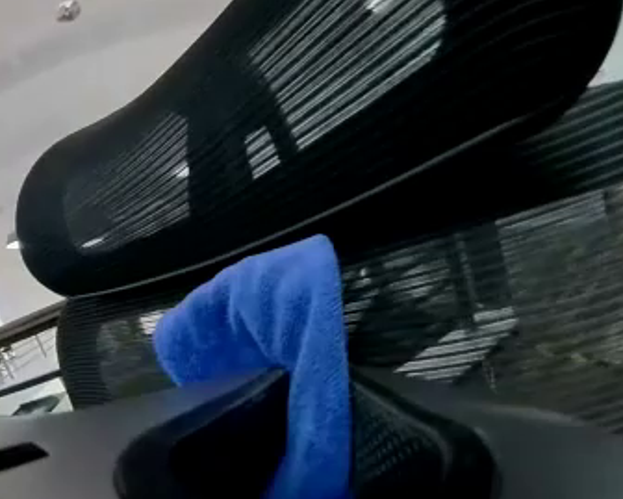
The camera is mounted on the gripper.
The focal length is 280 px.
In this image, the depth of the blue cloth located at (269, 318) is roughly 10 cm.
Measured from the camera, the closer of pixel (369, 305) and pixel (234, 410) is pixel (234, 410).
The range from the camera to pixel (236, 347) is 11 cm.
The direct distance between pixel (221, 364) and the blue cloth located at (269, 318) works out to 3 cm.
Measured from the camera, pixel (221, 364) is 11 cm away.
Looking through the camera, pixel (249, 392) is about 8 cm away.
